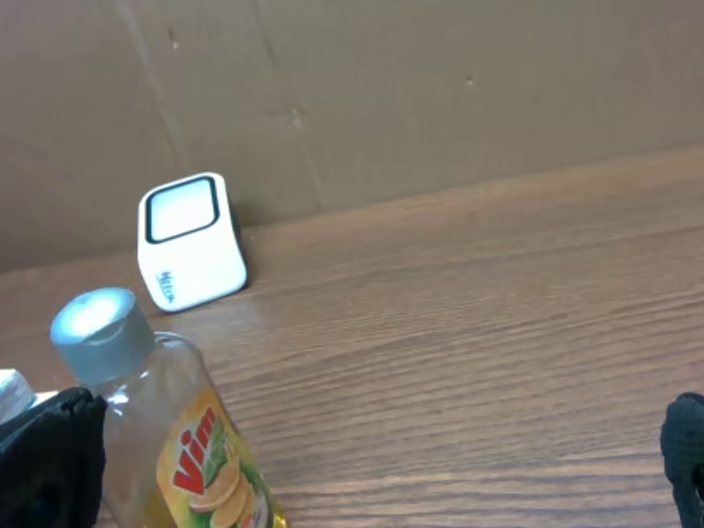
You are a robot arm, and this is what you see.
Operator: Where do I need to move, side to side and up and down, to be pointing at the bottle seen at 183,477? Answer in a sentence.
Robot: Shift it 8.6 centimetres left and 11.5 centimetres down.
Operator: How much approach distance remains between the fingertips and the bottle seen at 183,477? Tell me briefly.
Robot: Roughly 8.5 centimetres ahead of the tips.
